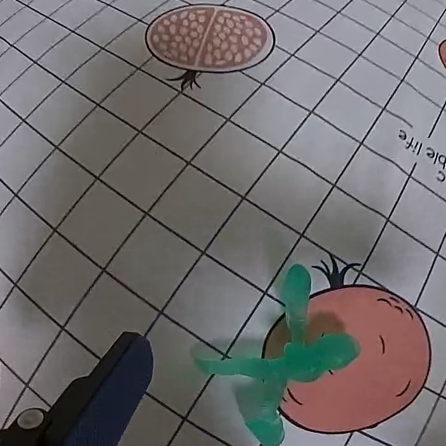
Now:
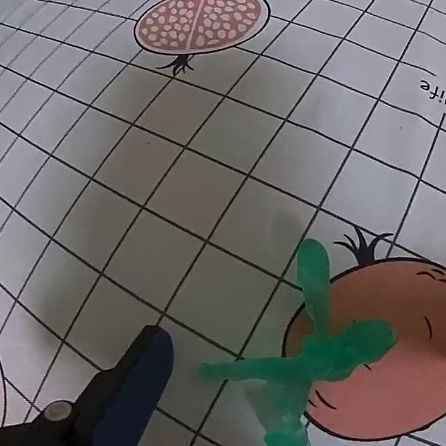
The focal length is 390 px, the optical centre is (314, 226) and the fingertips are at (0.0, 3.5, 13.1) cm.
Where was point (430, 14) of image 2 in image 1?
[416, 65]
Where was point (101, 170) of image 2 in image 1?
[107, 171]
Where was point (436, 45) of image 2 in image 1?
[417, 97]
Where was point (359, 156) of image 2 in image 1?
[339, 193]
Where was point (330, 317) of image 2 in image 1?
[305, 328]
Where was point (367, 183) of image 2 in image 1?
[344, 217]
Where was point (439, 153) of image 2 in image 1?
[407, 198]
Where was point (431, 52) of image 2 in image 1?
[412, 103]
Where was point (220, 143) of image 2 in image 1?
[220, 164]
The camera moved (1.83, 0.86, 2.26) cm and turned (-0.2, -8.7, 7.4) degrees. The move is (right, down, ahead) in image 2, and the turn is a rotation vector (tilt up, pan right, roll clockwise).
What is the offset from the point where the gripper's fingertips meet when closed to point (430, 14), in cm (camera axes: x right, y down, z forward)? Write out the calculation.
Match in image 1: (416, 65)
Lens distortion: too large to triangulate
Depth ~ 18.8 cm
Right of the camera ~ 6.5 cm
Down from the camera ~ -11.9 cm
Offset = (right, down, depth) - fingertips = (6.5, -11.9, 18.8) - (0.0, 3.5, 13.1) = (6.5, -15.4, 5.7) cm
Between the fingers? no
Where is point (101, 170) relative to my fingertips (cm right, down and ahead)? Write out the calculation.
Match in image 1: (107, 171)
Lens distortion: large, but it has little effect on this depth
Without the rotation = (107, 171) rotated by (0.2, 8.7, -7.4) degrees = (173, 195)
Parallax in x = 173 - 101 = 72 px
Pixels from centre = 173 - 314 = -141 px
Depth = (focal length * move right - pixels from centre * move ahead) / parallax = (390 * 1.83 - (-141) * 2.26) / 72 = (713.7 - (-318.66)) / 72 = 1032.36 / 72 = 14.3 cm
Right of the camera ~ -8.8 cm
Down from the camera ~ -2.3 cm
Offset = (right, down, depth) - fingertips = (-8.8, -2.3, 14.3) - (0.0, 3.5, 13.1) = (-8.8, -5.8, 1.2) cm
Between the fingers? no
